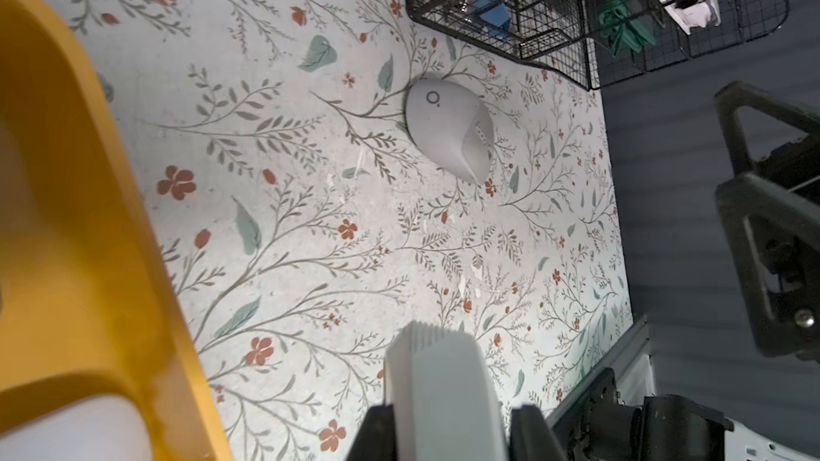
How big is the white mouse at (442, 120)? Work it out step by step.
Actual span ≈ 8.4 cm
Edge pixels: (406, 98), (490, 150)
Span in the image = √((490 - 406)² + (150 - 98)²) = 99 px
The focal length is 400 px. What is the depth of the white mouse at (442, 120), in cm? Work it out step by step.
Depth = focal length × actual span / span in the image = 400 × 8.4 / 99 = 33.9 cm
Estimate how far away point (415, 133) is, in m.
0.33
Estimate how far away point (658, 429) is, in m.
0.42
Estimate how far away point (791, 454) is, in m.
0.40
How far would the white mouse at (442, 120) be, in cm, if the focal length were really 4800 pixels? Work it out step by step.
Depth = focal length × actual span / span in the image = 4800 × 8.4 / 99 = 407.3 cm
